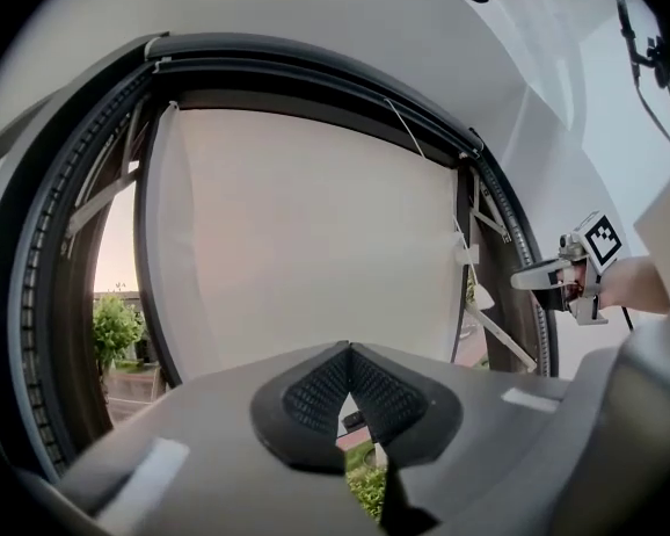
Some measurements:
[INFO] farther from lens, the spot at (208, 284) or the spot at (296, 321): The spot at (296, 321).
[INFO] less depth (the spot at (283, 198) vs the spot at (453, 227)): The spot at (283, 198).
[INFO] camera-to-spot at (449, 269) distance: 20 in.
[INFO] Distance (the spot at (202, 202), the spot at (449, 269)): 26 in.
